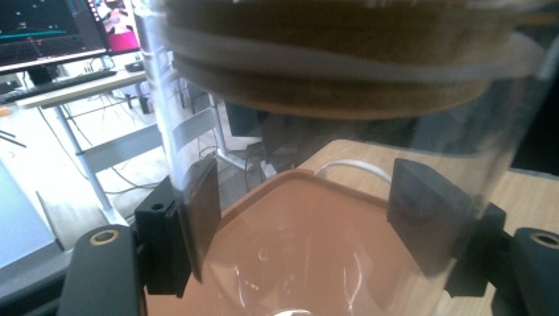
Measured point to point, the monitor @ <46, 25> and the spot at pixel <525, 277> are 1.85 m apart.
Relative to the camera, the spot at pixel <137, 170> sits at a depth of 2.14 m.
The 3D distance between the spot at pixel <0, 184> and the spot at pixel <82, 217> comes to 0.46 m.
